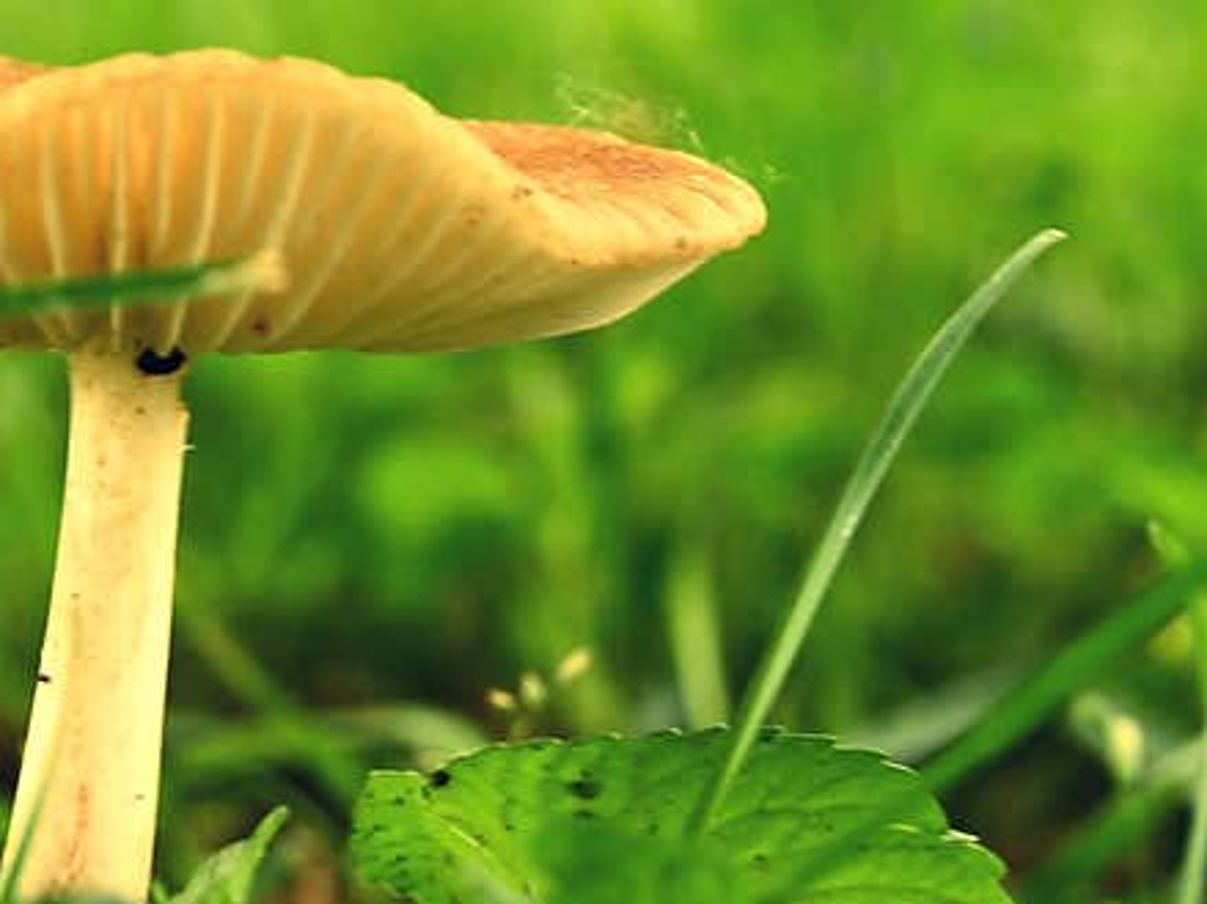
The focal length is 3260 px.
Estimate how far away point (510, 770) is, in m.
0.139
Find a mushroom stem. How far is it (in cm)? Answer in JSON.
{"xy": [103, 644], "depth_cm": 14.9}
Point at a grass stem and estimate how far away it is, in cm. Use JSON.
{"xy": [856, 509], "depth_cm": 14.4}
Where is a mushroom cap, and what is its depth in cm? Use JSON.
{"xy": [138, 204], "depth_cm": 13.7}
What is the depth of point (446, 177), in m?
0.131
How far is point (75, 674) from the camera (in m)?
0.150
